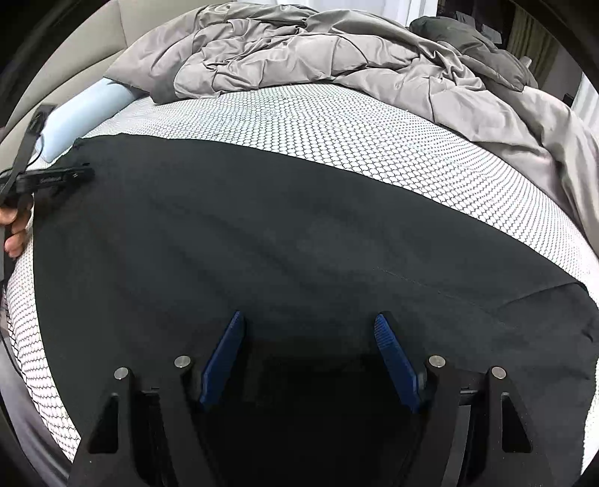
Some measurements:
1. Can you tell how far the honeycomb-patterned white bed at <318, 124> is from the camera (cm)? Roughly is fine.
Approx. 26 centimetres
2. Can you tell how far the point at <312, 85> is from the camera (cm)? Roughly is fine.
Approx. 37 centimetres
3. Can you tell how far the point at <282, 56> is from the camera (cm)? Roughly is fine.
Approx. 35 centimetres
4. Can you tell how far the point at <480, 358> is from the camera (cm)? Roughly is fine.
Approx. 10 centimetres
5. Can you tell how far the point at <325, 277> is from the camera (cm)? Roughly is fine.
Approx. 13 centimetres
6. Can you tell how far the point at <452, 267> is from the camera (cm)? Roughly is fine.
Approx. 13 centimetres
